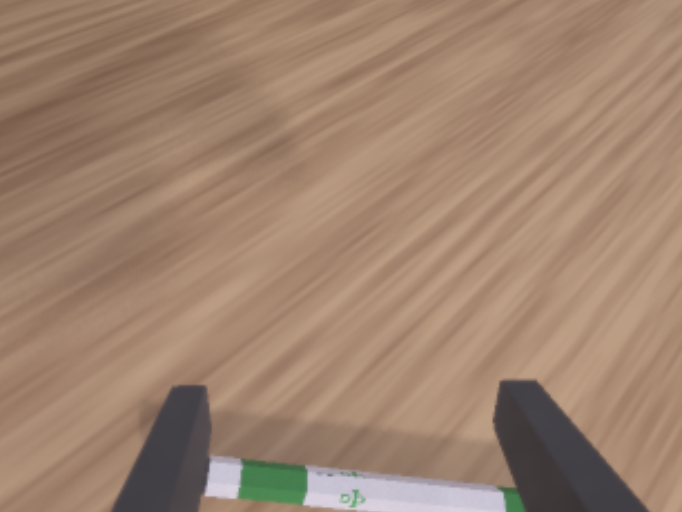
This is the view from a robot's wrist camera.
Compared with the jaws, point (217,424) is off to the left.
Getting the fingertips onto the pencil at pixel (362,490) requires moving 1 cm to the right, 4 cm down and 1 cm forward.
The along-axis distance from the fingertips to point (217,424) works out to 3 cm.
